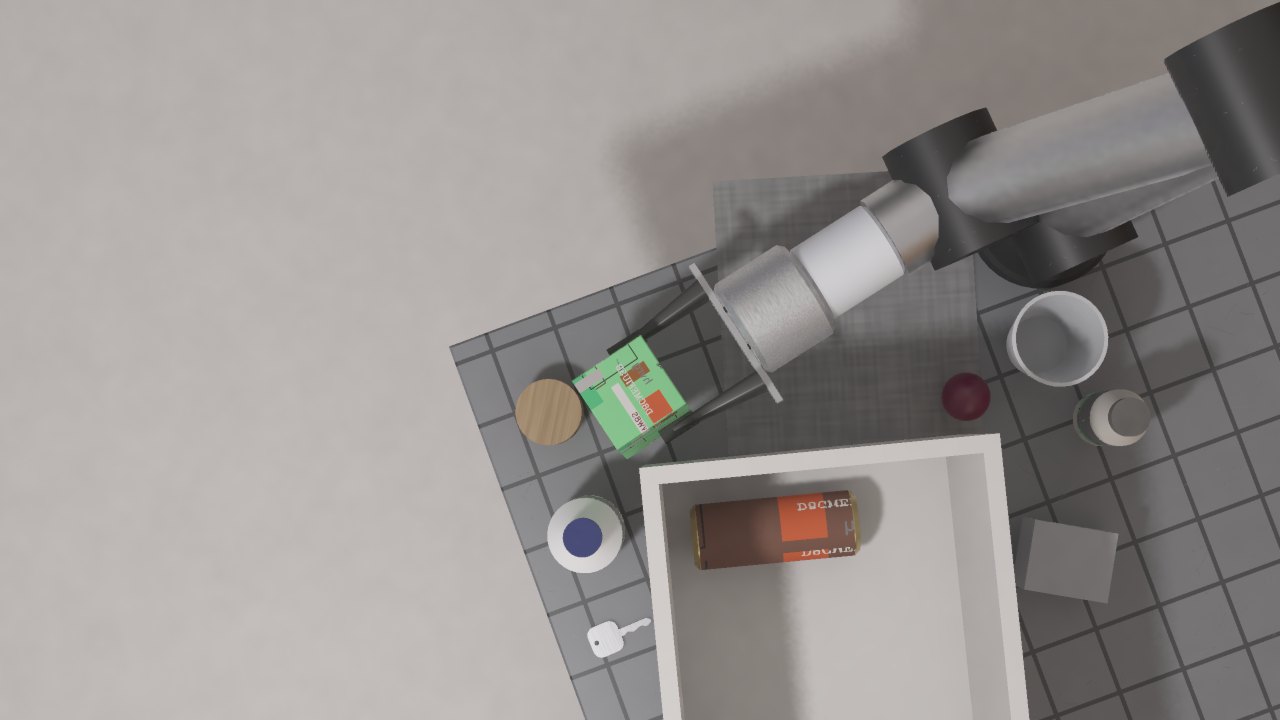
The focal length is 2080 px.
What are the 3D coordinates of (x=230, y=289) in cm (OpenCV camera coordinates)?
(-45.9, -7.9, 233.7)

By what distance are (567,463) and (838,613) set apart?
0.835 ft

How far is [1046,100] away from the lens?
7.637ft

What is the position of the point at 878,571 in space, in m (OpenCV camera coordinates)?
(0.196, 0.173, 1.709)

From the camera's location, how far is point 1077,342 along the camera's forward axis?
1686mm

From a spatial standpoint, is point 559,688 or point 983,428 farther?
point 559,688

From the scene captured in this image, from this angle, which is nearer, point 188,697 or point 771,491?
point 771,491

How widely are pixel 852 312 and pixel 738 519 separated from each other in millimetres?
201

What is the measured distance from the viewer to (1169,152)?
53.75 inches

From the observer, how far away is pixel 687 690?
5.605 feet

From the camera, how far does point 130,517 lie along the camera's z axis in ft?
7.643

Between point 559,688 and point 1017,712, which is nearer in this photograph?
point 1017,712

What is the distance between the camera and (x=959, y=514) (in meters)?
1.662

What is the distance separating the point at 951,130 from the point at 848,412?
0.271 m

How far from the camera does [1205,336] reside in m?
1.716

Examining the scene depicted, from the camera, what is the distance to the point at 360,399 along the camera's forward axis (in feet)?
7.643

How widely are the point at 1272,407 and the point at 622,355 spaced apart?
55.2cm

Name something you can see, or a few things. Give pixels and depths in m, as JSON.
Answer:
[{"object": "can", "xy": [775, 530], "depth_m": 1.659}, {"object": "cylinder", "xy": [549, 412], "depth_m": 1.689}]
